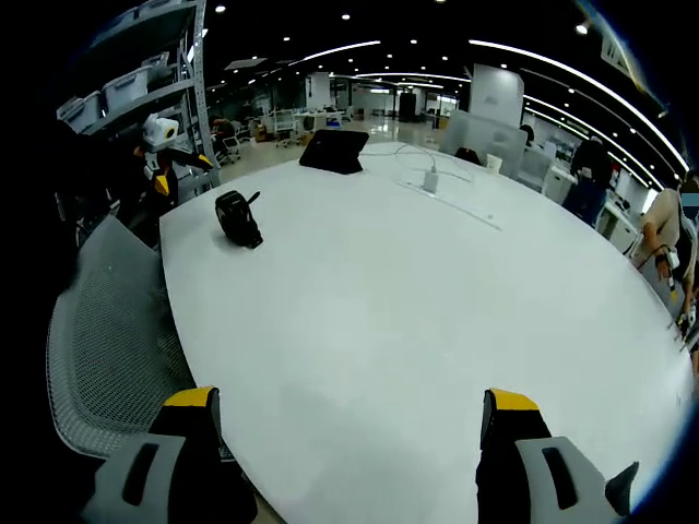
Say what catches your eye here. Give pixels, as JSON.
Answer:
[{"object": "grey mesh chair", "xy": [104, 349]}]

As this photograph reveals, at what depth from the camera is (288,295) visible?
0.283 metres

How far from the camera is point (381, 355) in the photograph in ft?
0.743

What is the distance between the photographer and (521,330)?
0.239 metres

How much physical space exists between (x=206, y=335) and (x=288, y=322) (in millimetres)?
106

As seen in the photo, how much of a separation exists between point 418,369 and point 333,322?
106 mm

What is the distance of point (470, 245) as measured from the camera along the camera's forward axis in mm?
365

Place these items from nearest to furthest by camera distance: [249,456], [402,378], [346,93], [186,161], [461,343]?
[249,456] → [402,378] → [461,343] → [186,161] → [346,93]

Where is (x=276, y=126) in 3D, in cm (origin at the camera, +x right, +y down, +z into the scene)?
(-145.6, -295.4, 366.9)

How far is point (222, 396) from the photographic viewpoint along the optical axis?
18.4cm

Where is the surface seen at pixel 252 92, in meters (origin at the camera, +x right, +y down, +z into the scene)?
(-2.340, -4.396, 3.825)

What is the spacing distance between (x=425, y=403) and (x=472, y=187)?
2.003ft

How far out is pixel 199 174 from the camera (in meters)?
1.039

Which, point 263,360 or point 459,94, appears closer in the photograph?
point 263,360

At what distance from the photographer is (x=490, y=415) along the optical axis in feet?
0.245

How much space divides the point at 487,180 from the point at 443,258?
0.533 meters

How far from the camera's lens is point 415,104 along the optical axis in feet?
14.086
